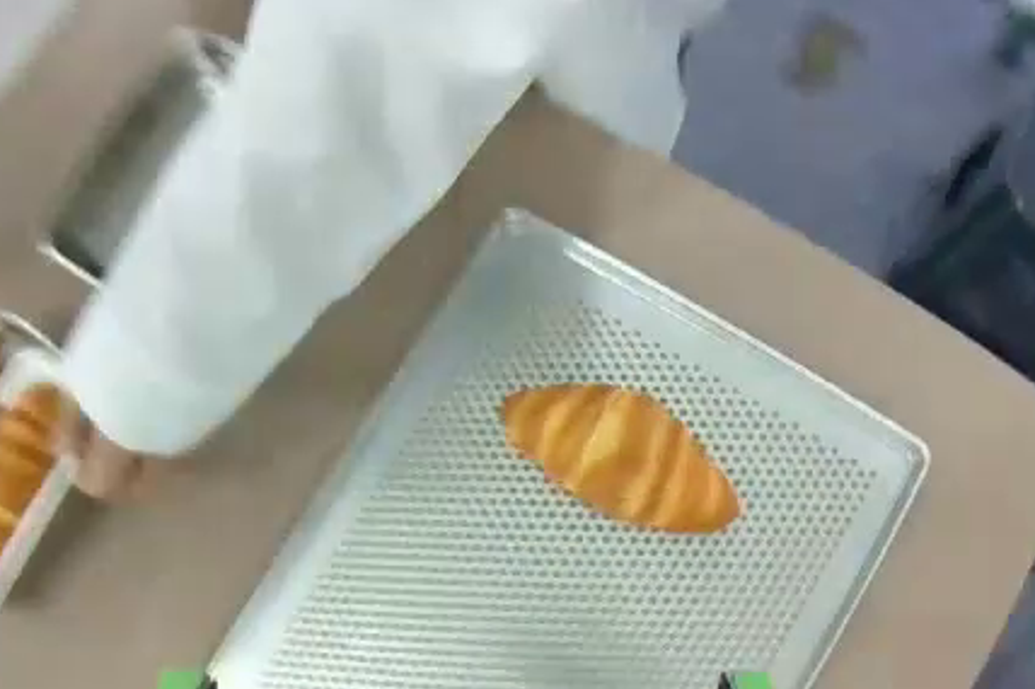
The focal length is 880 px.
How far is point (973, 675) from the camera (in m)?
0.460
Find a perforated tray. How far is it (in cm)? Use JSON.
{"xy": [470, 668], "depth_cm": 50.5}
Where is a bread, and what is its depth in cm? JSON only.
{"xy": [608, 443], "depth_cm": 46.8}
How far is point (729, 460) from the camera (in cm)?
50.6
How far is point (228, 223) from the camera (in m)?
0.362
